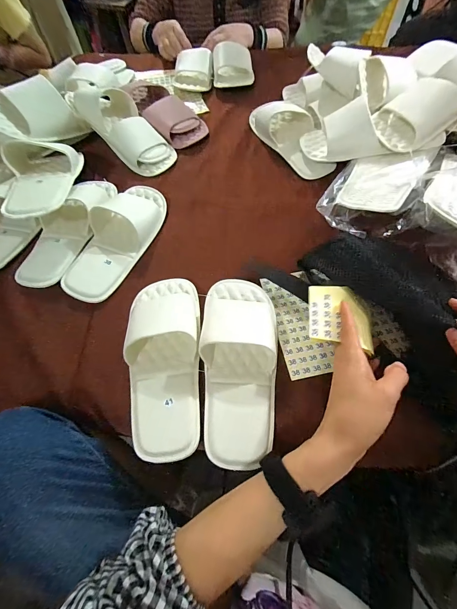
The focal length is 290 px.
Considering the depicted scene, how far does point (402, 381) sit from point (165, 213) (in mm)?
428

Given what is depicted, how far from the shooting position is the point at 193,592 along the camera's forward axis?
233 millimetres

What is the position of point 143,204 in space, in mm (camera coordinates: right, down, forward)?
(-143, -166, 477)

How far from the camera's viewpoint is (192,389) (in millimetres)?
356

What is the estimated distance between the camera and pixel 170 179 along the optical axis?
557 mm

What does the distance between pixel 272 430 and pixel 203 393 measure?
9.1 centimetres

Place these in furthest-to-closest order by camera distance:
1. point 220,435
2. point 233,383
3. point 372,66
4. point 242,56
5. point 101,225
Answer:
point 242,56
point 372,66
point 101,225
point 233,383
point 220,435

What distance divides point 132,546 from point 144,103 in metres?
0.775

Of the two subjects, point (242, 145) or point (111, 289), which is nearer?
point (111, 289)

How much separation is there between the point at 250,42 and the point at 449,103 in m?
0.595

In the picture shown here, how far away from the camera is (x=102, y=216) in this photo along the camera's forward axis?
1.538 ft

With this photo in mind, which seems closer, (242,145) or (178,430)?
(178,430)

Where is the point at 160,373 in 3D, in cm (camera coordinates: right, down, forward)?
(-8.6, 8.7, 36.2)

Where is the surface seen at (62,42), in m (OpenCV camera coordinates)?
(-0.691, -1.087, 1.178)

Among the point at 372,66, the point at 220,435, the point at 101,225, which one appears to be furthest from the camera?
the point at 372,66

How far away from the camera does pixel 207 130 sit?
24.44 inches

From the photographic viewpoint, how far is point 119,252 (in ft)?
1.514

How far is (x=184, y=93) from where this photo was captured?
0.686m

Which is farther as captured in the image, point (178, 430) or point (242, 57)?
point (242, 57)

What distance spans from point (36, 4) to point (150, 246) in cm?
136.2

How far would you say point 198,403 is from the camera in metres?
0.349

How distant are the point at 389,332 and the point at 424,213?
0.518 feet

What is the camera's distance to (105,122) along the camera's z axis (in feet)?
1.804
